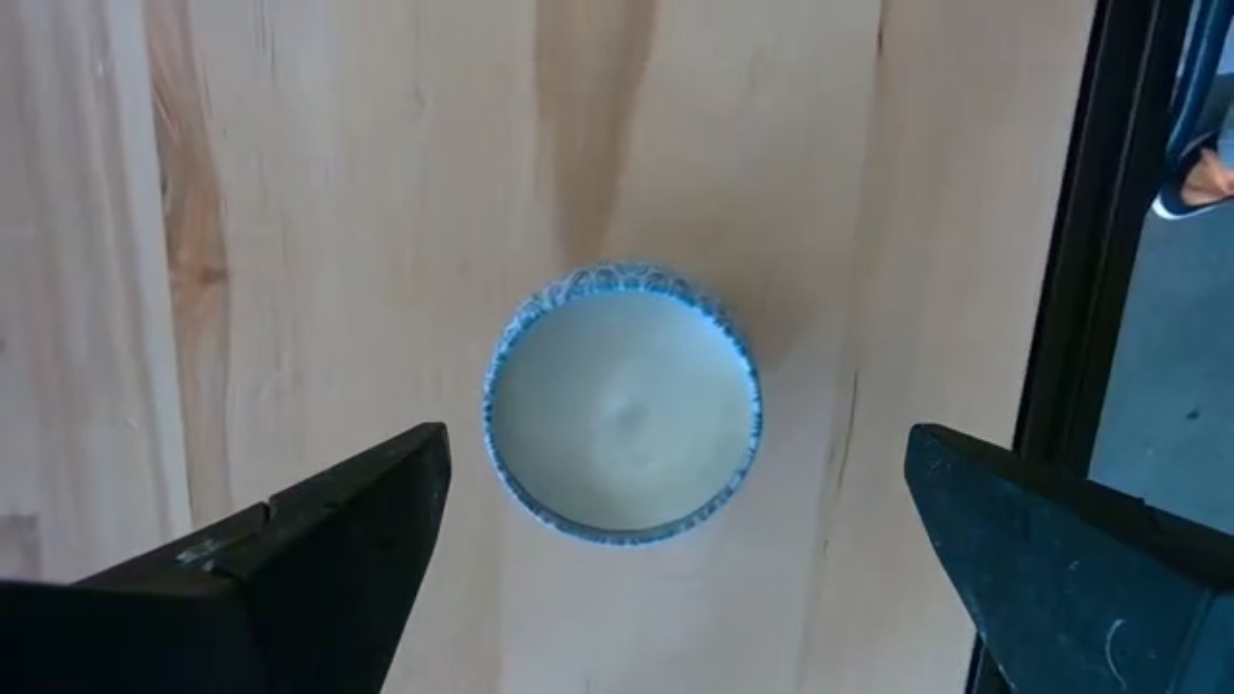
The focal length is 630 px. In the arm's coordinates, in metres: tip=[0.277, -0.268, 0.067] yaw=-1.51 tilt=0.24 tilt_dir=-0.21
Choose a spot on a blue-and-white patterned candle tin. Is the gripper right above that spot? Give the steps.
Blue-and-white patterned candle tin: at (623, 401)
Spot straight below the gripper: (659, 425)
Error right in the image: about -0.008 m
Error up in the image: about 0.005 m
Image right, in the arm's axes = (cos(yaw), sin(yaw)) = (cos(-1.51), sin(-1.51)) = (0.061, -0.998)
Image up, in the arm's axes = (-sin(yaw), cos(yaw)) = (0.998, 0.061)
Move = error right * image right + error up * image up = -0.008 * (0.061, -0.998) + 0.005 * (0.998, 0.061) = (0.005, 0.008) m
Target = tip + move = (0.277, -0.268) + (0.005, 0.008) = (0.282, -0.260) m
Distance to move = sqrt(0.005^2 + 0.008^2) = 0.009 m
Lined up (within 0.02 m)? 0.009 < 0.02, so yes
